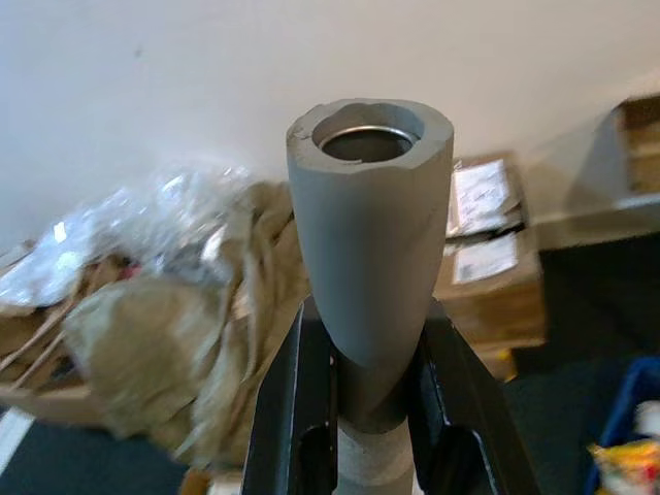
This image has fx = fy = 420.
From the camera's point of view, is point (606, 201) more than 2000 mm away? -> no
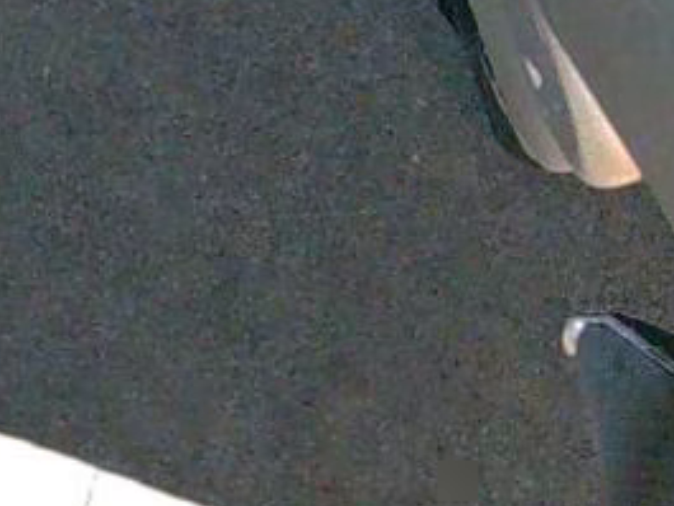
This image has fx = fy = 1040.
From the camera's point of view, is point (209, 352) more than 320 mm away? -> yes
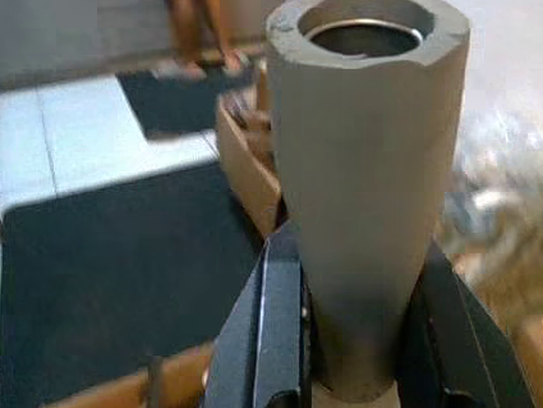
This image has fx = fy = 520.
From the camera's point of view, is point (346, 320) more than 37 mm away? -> yes
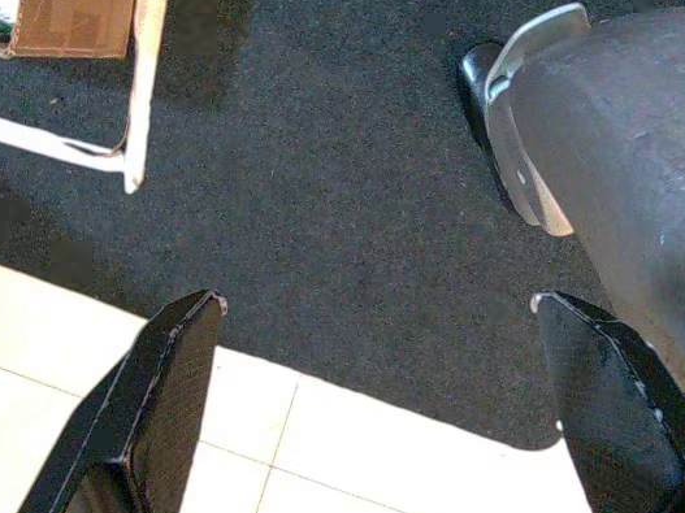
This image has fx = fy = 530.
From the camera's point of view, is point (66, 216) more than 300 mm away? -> yes
